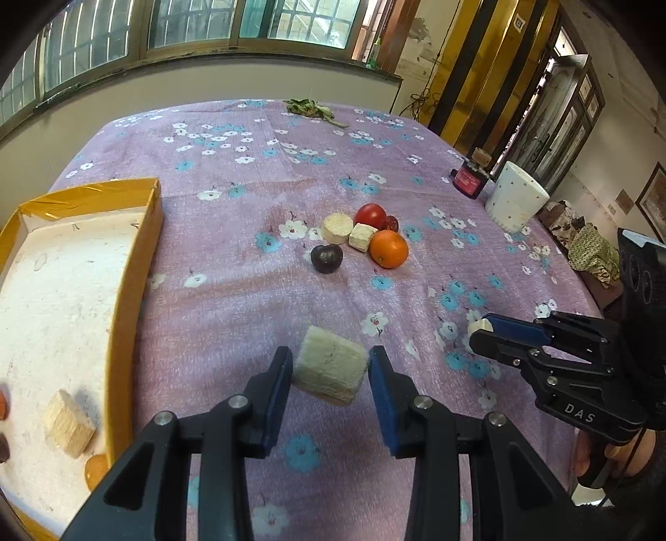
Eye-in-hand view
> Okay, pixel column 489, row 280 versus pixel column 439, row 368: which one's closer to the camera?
pixel column 439, row 368
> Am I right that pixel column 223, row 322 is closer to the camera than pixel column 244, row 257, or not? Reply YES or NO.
YES
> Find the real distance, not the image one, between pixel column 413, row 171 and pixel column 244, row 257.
335 millimeters or so.
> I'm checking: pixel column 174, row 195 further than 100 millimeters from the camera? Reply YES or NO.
YES
